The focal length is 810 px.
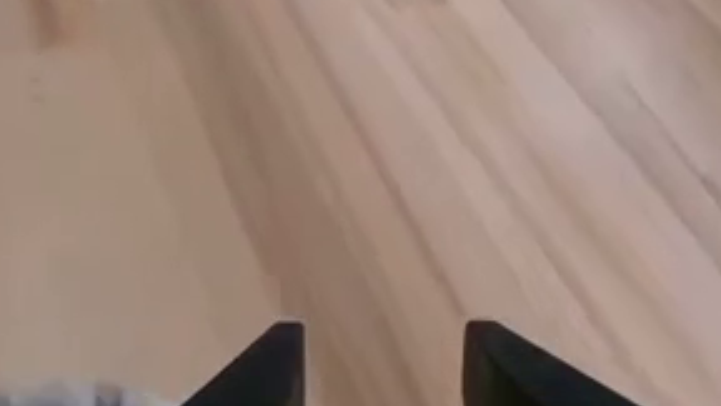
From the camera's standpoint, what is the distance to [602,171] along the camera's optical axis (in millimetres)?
290

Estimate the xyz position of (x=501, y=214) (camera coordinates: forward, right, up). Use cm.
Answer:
(26.7, 4.6, -0.4)

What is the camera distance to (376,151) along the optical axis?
273 millimetres

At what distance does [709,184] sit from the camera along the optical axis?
0.30 m

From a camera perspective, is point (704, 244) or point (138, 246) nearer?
point (138, 246)

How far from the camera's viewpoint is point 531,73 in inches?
12.44

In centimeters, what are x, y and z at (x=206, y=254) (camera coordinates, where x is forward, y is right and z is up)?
(23.3, -4.5, -1.5)

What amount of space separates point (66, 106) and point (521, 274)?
154 millimetres

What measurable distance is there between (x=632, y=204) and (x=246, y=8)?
156mm

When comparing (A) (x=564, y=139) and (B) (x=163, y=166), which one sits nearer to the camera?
(B) (x=163, y=166)

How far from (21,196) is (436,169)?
0.13m

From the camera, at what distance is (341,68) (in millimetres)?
295

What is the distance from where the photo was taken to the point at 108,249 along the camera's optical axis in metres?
0.23

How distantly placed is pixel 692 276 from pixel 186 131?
170mm

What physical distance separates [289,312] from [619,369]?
0.10m

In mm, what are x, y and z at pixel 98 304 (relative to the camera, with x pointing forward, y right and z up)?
(216, -71, -27)

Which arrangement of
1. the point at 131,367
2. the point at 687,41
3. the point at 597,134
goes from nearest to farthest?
1. the point at 131,367
2. the point at 597,134
3. the point at 687,41

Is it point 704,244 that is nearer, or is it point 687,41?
point 704,244

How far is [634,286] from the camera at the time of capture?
260 millimetres

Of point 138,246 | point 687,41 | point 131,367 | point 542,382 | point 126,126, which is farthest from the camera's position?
point 687,41

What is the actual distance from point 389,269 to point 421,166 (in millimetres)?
45

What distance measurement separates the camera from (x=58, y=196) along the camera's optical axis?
0.770 feet

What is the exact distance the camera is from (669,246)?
0.27 meters
